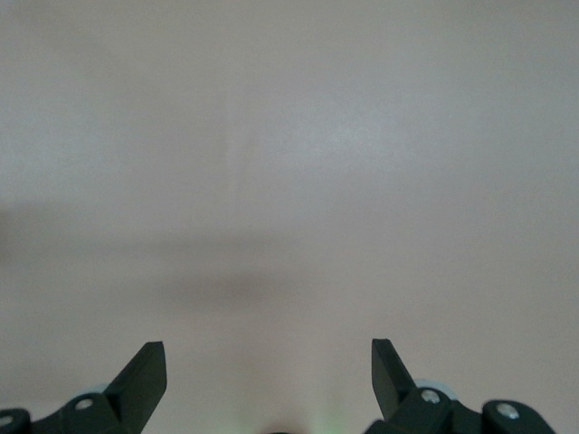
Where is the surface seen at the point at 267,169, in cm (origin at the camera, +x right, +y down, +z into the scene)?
(-4.5, -9.0, 64.5)

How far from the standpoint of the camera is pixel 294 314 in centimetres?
67.9

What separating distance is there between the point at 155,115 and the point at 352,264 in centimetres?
45.8

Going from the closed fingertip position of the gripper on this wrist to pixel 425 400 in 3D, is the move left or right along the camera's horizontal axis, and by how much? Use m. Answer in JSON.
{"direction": "right", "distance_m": 0.050}

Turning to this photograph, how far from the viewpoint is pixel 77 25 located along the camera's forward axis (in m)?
0.618

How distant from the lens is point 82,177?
65.2 cm

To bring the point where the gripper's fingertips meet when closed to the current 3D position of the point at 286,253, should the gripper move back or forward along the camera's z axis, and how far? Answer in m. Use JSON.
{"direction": "forward", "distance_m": 0.501}

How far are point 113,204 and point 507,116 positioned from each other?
0.742 meters

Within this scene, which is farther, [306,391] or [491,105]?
[306,391]

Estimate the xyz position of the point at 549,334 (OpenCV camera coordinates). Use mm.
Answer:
(502, 225, 675)

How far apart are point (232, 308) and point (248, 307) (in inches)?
1.18

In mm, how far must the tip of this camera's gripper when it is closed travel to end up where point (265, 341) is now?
554

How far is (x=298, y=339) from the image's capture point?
26.95 inches

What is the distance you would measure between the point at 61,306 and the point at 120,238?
0.621 ft

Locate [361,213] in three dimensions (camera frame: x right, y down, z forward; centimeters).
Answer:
(12.9, -0.9, 65.2)

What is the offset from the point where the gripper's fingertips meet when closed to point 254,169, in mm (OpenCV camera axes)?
(-58, -150, 482)

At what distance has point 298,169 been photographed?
2.115 ft

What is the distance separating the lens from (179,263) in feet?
2.198

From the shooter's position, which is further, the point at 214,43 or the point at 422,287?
the point at 422,287

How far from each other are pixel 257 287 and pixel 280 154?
0.256 meters

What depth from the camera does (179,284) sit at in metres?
0.675

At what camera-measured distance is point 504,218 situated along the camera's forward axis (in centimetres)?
64.8

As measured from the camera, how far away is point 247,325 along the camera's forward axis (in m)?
0.682

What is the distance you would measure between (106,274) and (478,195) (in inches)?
28.36

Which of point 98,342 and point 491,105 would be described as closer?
point 491,105
